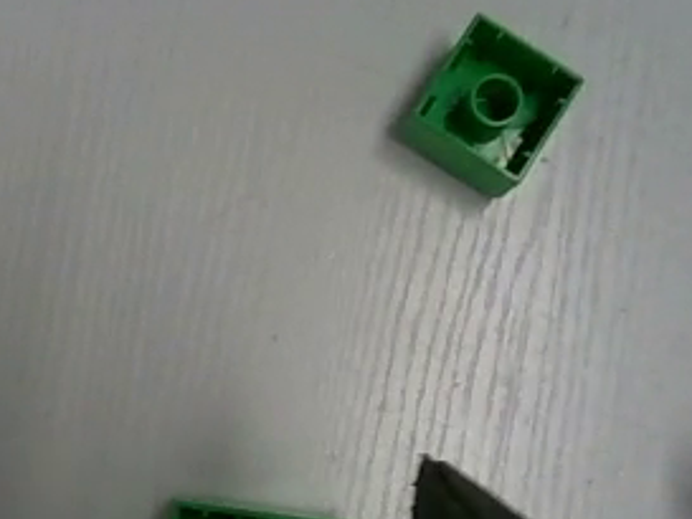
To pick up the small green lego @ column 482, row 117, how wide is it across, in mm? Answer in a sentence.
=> The span of the small green lego @ column 482, row 117 from edge to edge is 33 mm.
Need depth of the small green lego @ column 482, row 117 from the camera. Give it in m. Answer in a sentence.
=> From where the picture was taken, the small green lego @ column 482, row 117 is about 0.24 m away.
